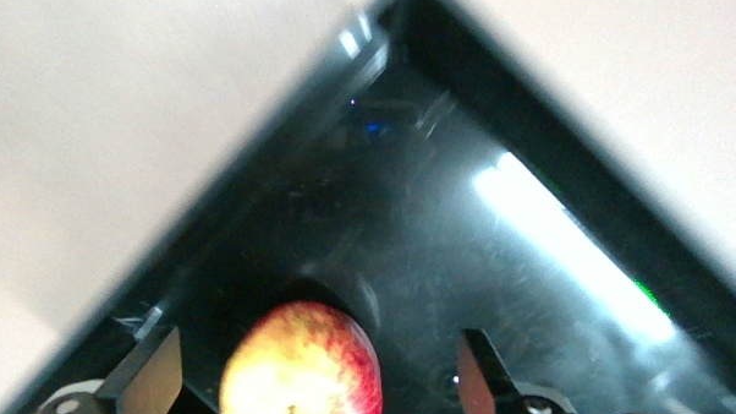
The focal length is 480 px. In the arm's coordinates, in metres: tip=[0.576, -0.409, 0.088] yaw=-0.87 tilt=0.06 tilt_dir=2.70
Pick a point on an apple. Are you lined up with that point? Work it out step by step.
Apple: pixel (302, 382)
Going straight down, the gripper lands at: (338, 272)
Offset right in the picture ≈ -0.011 m
Offset up in the picture ≈ -0.027 m
Picture right, in the arm's axes = (cos(yaw), sin(yaw)) = (cos(-0.87), sin(-0.87)) = (0.645, -0.764)
Picture up, in the arm's axes = (-sin(yaw), cos(yaw)) = (0.764, 0.645)
Move = offset right * picture right + offset up * picture up = -0.011 * (0.645, -0.764) + (-0.027) * (0.764, 0.645) = (-0.028, -0.009) m
Goal = tip + move = (0.576, -0.409) + (-0.028, -0.009) = (0.548, -0.418) m
Distance to move = sqrt((-0.028)^2 + (-0.009)^2) = 0.029 m
Lined up (within 0.02 m)? 0.029 >= 0.02, so no
